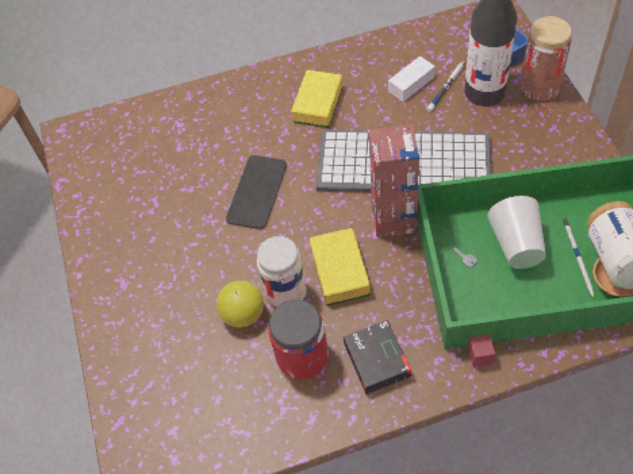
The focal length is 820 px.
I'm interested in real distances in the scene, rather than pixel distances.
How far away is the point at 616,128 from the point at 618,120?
0.099 feet

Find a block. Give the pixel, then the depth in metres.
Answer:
(480, 350), 1.207 metres

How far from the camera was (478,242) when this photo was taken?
1.345m

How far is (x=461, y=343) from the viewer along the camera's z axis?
124.1 cm

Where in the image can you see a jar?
(280, 270)

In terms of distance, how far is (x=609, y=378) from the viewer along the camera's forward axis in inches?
79.52

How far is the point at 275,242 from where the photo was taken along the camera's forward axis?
4.053 ft

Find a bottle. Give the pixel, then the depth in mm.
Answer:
[491, 38], 1362 mm

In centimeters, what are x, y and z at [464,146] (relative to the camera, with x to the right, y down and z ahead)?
(26.1, -16.0, 144.1)

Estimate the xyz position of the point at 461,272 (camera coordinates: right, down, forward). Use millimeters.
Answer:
(234, 57, 1318)

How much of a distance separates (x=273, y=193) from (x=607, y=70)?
3.211 feet

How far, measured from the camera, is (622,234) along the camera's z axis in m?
1.207

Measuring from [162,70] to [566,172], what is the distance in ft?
5.611

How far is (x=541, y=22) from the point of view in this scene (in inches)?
55.39

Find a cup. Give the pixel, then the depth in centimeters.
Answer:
(518, 231), 126.4 centimeters

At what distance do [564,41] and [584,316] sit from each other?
48.4 centimetres

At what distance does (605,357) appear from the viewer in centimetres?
122.5

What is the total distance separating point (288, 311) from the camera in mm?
1179
